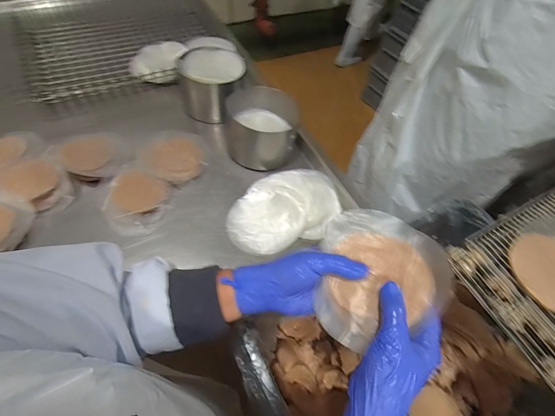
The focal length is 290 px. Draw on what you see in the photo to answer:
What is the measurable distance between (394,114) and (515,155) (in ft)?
0.80

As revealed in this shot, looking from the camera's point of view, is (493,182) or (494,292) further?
(493,182)

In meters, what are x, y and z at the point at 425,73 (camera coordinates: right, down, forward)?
(0.305, -0.278, 0.598)

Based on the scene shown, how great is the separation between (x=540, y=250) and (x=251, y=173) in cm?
46.5

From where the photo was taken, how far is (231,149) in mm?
618

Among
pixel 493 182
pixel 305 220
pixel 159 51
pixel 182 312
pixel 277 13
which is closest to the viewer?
pixel 182 312

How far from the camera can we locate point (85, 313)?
0.26 metres

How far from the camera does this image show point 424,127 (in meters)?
0.63

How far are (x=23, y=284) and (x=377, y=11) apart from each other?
2508 mm

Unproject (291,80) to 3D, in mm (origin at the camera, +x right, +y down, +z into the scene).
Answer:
(86, -786, 1782)

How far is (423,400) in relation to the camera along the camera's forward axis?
456mm

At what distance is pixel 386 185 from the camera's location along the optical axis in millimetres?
712

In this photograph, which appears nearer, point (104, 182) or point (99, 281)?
point (99, 281)

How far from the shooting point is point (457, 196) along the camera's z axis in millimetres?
639

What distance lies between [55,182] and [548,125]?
2.845ft

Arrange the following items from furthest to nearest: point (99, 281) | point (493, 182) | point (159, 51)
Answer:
1. point (159, 51)
2. point (493, 182)
3. point (99, 281)

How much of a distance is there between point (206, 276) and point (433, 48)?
0.61m

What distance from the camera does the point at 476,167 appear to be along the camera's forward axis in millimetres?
573

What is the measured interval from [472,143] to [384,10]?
2.02 m

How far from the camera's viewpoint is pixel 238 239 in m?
0.54

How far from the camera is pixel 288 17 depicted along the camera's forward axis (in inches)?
88.40

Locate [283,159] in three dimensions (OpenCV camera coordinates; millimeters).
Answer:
(14, -108, 647)
